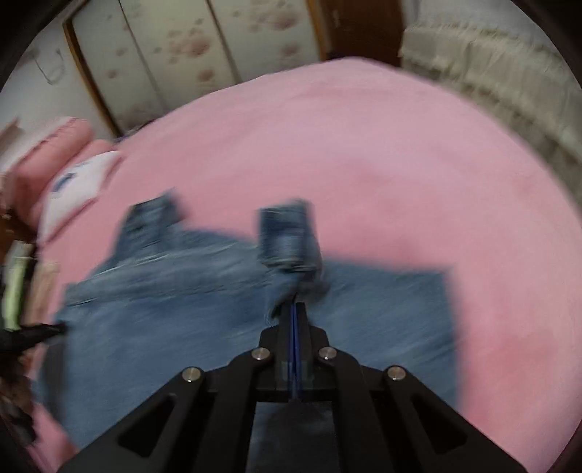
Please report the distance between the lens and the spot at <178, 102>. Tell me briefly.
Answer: The camera is separated from the spot at <178, 102> by 1.460 meters.
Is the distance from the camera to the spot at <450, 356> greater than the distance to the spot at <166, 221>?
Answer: no
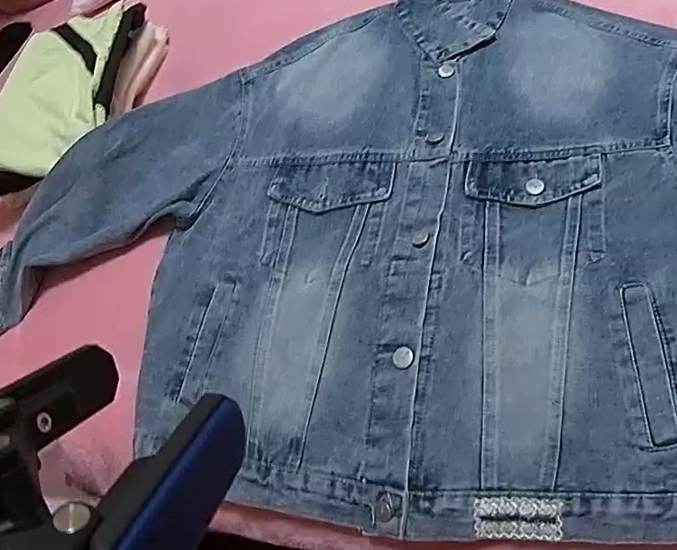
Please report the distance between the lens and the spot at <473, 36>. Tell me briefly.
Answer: The camera is separated from the spot at <473, 36> by 0.574 meters.
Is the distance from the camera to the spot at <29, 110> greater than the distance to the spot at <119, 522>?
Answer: yes
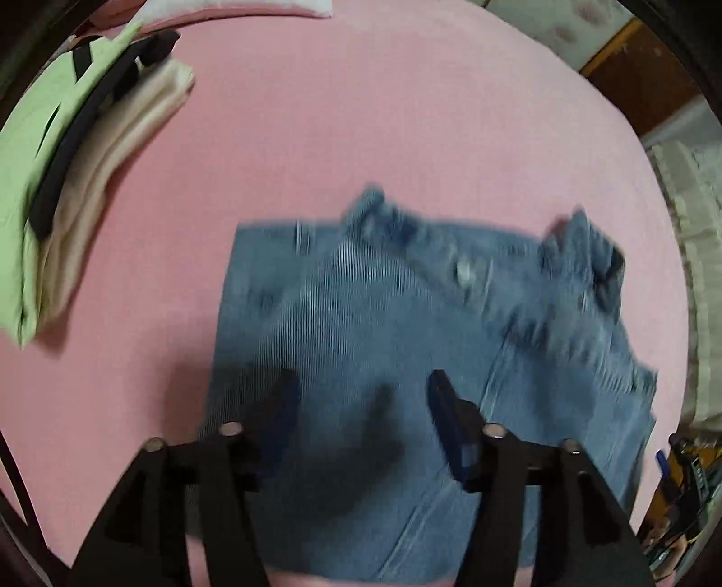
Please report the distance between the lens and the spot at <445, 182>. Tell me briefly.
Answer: The camera is separated from the spot at <445, 182> by 0.197 meters.
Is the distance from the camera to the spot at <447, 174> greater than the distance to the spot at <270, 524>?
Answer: yes
